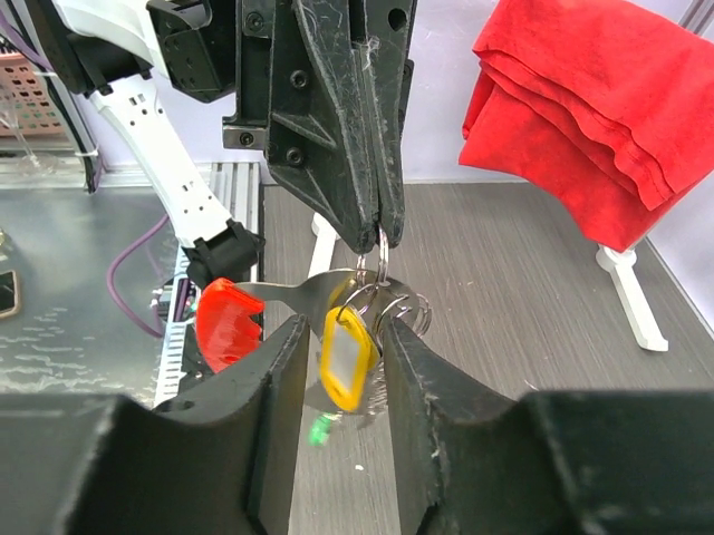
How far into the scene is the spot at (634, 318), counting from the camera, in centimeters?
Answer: Roughly 68 centimeters.
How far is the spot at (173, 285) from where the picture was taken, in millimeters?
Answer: 669 millimeters from the camera.
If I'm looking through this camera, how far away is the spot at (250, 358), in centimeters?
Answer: About 10 centimeters from the camera.
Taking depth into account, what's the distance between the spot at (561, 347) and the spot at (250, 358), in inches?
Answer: That's roughly 26 inches.
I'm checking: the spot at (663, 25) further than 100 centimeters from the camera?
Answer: no
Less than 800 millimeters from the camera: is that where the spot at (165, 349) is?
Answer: yes
